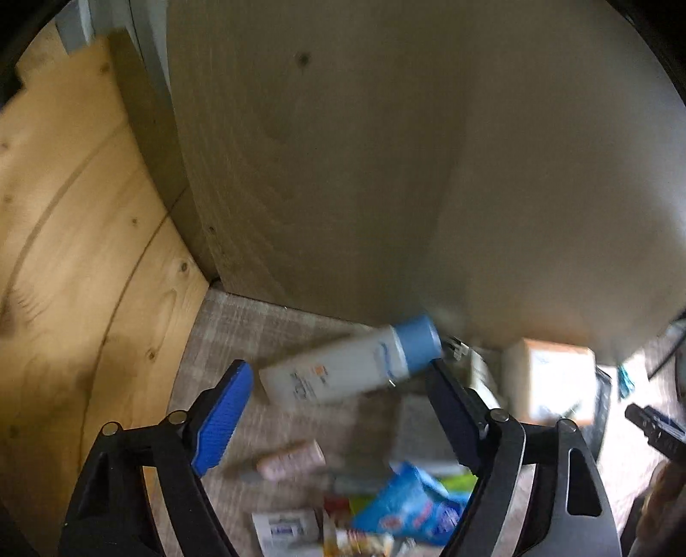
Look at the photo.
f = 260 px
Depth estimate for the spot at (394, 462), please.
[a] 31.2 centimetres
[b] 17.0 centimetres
b
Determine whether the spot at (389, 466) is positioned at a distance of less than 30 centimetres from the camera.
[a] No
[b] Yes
b
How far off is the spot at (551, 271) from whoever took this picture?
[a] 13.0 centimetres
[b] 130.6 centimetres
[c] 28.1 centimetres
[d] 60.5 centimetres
a
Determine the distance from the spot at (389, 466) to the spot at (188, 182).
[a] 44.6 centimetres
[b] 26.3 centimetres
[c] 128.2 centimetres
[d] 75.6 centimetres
b
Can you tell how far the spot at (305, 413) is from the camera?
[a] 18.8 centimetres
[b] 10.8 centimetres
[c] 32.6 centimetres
a
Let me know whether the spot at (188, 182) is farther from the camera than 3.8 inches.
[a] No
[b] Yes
b
